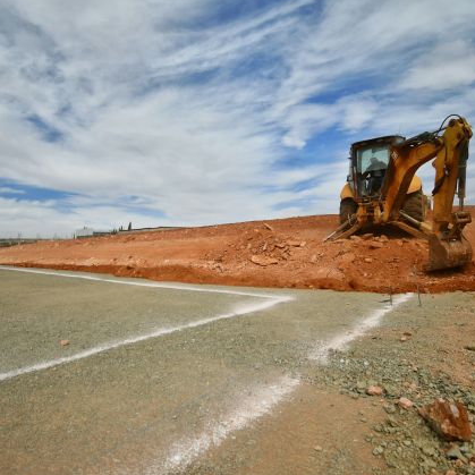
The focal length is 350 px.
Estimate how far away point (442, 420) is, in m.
2.104
